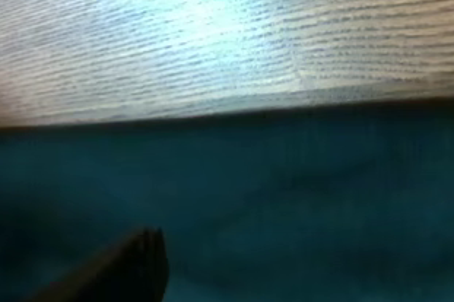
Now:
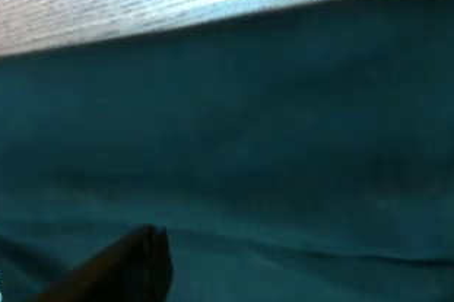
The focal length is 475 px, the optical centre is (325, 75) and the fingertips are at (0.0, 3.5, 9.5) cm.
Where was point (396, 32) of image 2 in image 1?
[387, 142]
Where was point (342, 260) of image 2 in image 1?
out of view
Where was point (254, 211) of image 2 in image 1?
[246, 299]
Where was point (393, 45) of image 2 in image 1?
[384, 153]
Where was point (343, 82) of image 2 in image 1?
[337, 182]
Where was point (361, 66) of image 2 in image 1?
[354, 169]
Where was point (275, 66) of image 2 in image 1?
[274, 162]
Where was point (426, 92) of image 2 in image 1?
[413, 198]
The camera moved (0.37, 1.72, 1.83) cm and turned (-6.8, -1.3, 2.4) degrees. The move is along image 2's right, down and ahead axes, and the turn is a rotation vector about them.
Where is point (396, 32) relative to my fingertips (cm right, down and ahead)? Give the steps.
Same point in image 1: (387, 142)
Lens distortion: small
With the camera's turn undone = (387, 142) rotated by (6.8, 1.3, -2.4) degrees = (399, 82)
Parallax in y = 82 - 32 = 50 px
Pixels from centre = 82 - 75 = 7 px
Depth = (focal length * move down - pixels from centre * move ahead) / parallax = (475 * 1.72 - 7 * 1.83) / 50 = (817 - 12.81) / 50 = 804.19 / 50 = 16.1 cm
Right of the camera = (x - centre x) * depth / focal length = (396 - 325) * 16.1 / 475 = 2.4 cm
Down from the camera = (y - centre y) * depth / focal length = (32 - 75) * 16.1 / 475 = -1.5 cm
From the fingertips = (right, down, depth) - fingertips = (2.4, -1.5, 16.1) - (0.0, 3.5, 9.5) = (2.4, -5.0, 6.6) cm
Would closing now pinch that exact spot? no
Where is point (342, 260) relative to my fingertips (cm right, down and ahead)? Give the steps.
Same point in image 1: out of view, so can't triangulate
Depth by eye: about 20.7 cm
Right of the camera = (x - centre x) * depth / focal length = (342 - 325) * 20.7 / 475 = 0.7 cm
Down from the camera = (y - centre y) * depth / focal length = (260 - 75) * 20.7 / 475 = 8.1 cm
From the fingertips = (right, down, depth) - fingertips = (0.7, 8.1, 20.7) - (0.0, 3.5, 9.5) = (0.7, 4.6, 11.2) cm
Would closing now pinch that exact spot? no
